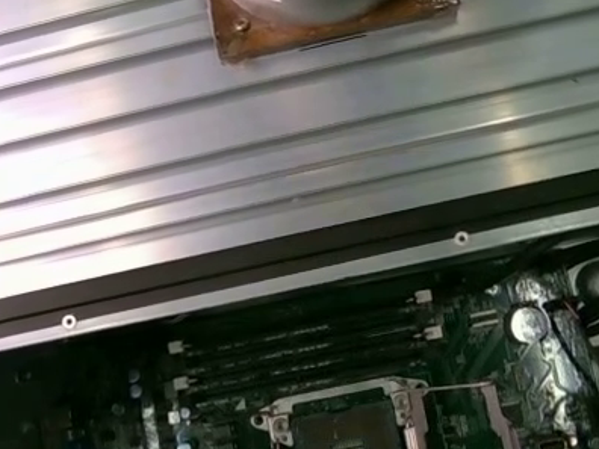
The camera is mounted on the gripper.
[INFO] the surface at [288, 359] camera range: 13.2 inches
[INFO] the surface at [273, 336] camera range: 13.3 inches
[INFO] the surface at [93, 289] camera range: 7.4 inches
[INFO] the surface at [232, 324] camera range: 13.4 inches
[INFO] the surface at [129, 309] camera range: 7.4 inches
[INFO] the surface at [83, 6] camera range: 13.6 inches
